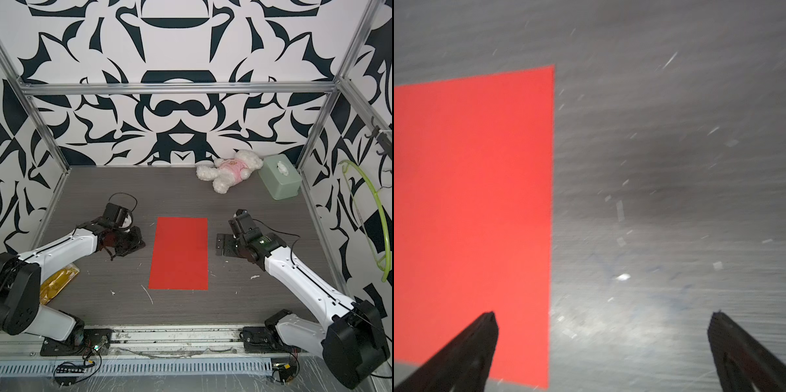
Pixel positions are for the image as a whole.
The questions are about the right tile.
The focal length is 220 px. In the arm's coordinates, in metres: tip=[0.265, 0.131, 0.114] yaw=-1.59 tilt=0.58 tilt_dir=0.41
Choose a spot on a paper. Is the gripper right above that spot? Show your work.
Paper: at (469, 221)
Where the gripper would land: (639, 265)
Error right in the picture ≈ -0.181 m
Error up in the picture ≈ 0.035 m
Picture right, in the arm's axes = (cos(yaw), sin(yaw)) = (cos(-1.59), sin(-1.59)) = (-0.019, -1.000)
Picture up, in the arm's axes = (-sin(yaw), cos(yaw)) = (1.000, -0.019)
Move = error right × picture right + error up × picture up = -0.181 × (-0.019, -1.000) + 0.035 × (1.000, -0.019) = (0.038, 0.180) m
Goal = tip + move = (0.265, 0.131) + (0.038, 0.180) = (0.303, 0.311) m
Length of the move = √(0.038² + 0.180²) = 0.184 m
Lined up (within 0.02 m)? 0.184 ≥ 0.02, so no
